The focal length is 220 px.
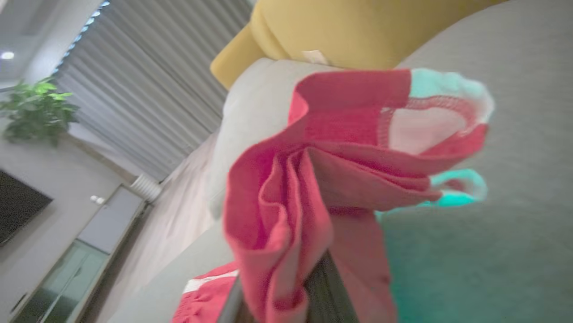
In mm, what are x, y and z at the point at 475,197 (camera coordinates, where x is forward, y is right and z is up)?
(141, 123, -11)

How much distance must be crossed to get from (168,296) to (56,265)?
7.188 ft

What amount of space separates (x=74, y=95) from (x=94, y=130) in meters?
0.530

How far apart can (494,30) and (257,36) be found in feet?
6.547

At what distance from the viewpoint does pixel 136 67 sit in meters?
3.047

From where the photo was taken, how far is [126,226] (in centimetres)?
239.3

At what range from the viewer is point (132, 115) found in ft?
10.924

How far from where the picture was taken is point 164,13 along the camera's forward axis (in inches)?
111.14

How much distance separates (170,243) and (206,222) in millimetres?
451

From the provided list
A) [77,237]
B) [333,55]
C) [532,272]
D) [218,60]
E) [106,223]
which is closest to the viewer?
[532,272]

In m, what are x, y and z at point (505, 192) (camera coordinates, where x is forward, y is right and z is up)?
(0.132, 0.136, -0.008)

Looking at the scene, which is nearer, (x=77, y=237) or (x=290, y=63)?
(x=290, y=63)

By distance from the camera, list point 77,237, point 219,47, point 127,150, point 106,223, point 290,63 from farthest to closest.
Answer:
point 127,150, point 219,47, point 106,223, point 77,237, point 290,63

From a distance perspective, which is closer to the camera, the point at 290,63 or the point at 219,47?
the point at 290,63

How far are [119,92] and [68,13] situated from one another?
1.030 meters

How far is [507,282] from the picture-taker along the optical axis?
0.353ft

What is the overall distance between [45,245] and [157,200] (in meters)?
1.238

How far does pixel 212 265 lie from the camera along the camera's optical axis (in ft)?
0.963

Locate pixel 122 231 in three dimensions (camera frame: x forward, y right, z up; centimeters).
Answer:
(232.3, -175.8, -55.0)

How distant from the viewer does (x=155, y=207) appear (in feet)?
9.447

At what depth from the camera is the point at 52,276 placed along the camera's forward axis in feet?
5.249

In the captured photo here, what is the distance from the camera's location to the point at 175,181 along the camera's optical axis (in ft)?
10.152

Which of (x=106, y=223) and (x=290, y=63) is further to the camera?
(x=106, y=223)
